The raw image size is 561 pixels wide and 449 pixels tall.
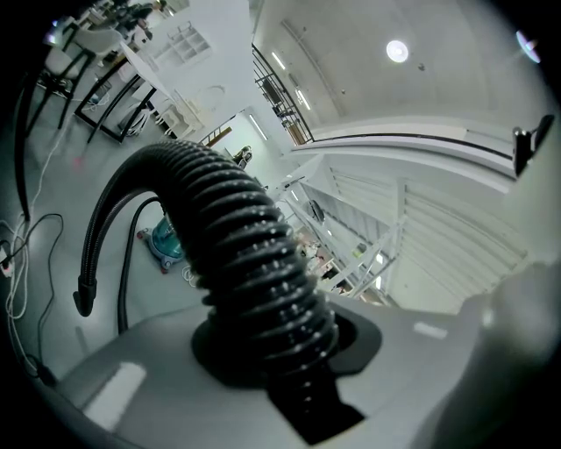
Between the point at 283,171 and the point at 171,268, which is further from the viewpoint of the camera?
the point at 283,171

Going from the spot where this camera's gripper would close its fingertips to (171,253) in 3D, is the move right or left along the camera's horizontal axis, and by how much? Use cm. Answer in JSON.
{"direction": "left", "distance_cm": 82.6}

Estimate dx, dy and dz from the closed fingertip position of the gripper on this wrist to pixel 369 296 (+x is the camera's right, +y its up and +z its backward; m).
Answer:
(3.546, -2.979, -4.473)

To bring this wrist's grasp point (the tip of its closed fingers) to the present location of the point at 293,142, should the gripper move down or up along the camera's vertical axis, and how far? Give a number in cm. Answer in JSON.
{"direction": "up", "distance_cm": 313.9}

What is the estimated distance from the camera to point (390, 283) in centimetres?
365.5

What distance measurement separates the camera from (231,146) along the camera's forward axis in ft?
15.352

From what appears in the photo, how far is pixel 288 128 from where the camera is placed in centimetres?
433.7

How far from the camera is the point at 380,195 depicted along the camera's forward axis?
219.3cm

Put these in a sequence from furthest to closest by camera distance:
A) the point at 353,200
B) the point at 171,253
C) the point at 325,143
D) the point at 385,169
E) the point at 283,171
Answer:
1. the point at 283,171
2. the point at 353,200
3. the point at 325,143
4. the point at 385,169
5. the point at 171,253

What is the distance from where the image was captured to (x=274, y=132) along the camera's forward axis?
14.670 ft

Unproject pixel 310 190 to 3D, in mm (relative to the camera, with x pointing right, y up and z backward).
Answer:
(458, 596, -2252)

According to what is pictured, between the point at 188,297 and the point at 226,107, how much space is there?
11.841 ft

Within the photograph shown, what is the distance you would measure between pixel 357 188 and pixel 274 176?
409.6 cm

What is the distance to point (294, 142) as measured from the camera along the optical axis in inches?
181.86

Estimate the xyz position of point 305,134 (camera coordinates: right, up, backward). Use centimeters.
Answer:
(83.4, 360.9, -466.2)

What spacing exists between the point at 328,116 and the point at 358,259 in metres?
7.408

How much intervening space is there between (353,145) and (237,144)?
4546mm

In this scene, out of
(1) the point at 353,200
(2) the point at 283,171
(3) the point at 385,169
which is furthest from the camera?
(2) the point at 283,171

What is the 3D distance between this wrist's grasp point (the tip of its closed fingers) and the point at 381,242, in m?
1.049

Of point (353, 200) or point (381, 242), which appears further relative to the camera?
point (353, 200)

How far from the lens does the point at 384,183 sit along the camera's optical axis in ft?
6.226

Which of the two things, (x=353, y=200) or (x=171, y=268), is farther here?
(x=353, y=200)

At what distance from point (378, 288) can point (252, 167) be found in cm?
722.0

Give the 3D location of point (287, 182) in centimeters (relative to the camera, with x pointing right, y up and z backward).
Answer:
(4.8, 81.8, -251.0)

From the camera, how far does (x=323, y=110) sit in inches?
206.72

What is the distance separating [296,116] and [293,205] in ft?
15.564

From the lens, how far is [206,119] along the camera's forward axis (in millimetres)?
2251
